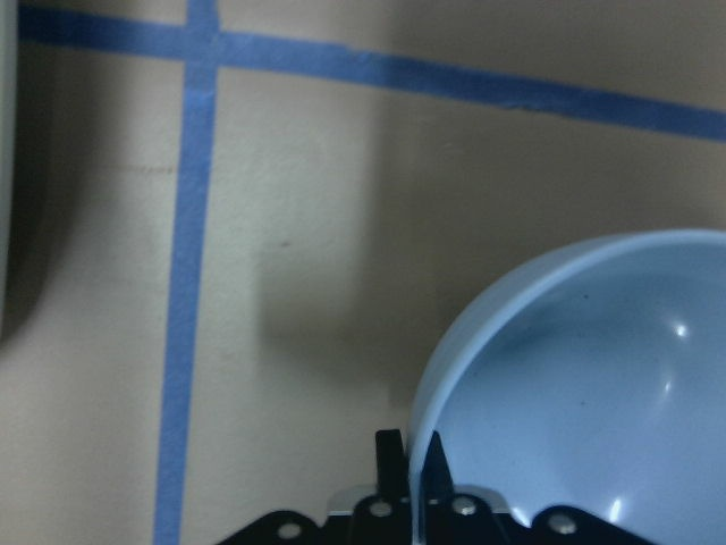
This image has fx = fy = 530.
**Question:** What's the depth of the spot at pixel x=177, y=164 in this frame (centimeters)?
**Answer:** 16.7

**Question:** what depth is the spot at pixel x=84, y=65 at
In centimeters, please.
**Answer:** 15.7

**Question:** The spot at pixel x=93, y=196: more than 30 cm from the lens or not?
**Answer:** No.

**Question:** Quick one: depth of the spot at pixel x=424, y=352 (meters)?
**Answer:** 0.192

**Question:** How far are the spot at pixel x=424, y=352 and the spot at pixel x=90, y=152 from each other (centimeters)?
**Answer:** 12.9

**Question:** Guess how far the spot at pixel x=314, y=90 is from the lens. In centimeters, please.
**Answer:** 16.5

